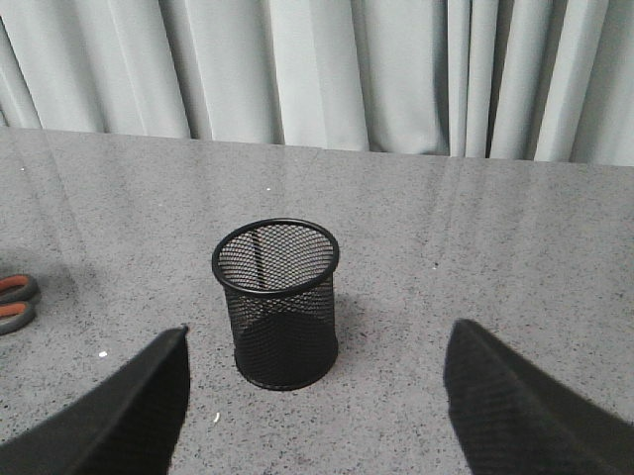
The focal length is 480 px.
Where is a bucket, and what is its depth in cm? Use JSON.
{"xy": [277, 302], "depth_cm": 30.9}
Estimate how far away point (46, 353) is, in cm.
39.6
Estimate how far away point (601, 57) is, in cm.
60.5
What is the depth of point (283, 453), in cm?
31.4
